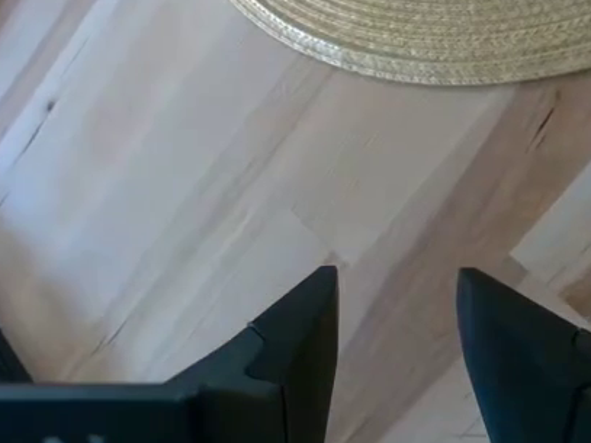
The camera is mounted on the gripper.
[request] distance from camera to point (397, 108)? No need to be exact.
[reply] About 20 centimeters.
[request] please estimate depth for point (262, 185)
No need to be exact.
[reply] About 22 centimeters from the camera.
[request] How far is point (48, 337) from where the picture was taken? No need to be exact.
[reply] Roughly 27 centimeters from the viewpoint.
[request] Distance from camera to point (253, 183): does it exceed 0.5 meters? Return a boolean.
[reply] False
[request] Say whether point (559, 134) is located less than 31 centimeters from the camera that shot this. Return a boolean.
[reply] True
